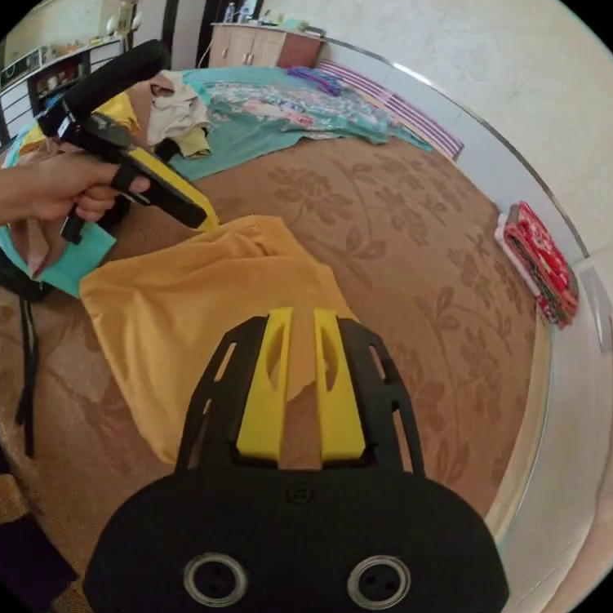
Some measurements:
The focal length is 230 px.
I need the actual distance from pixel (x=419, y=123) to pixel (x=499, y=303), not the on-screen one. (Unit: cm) 140.9
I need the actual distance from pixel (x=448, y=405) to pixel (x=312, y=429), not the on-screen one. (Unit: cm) 29.2
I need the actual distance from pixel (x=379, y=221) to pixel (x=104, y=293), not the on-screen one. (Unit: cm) 60.7
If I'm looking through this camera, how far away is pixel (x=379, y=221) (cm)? 56.2
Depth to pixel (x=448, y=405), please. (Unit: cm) 38.2
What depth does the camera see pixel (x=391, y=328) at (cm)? 41.5
